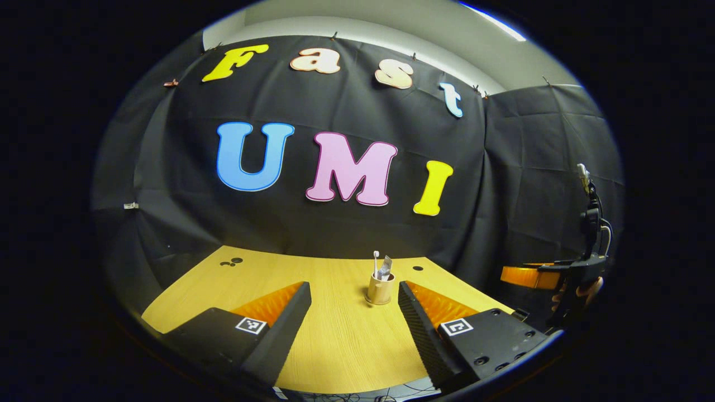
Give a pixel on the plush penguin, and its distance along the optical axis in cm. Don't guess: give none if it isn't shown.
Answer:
none
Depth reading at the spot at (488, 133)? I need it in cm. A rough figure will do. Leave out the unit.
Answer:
78
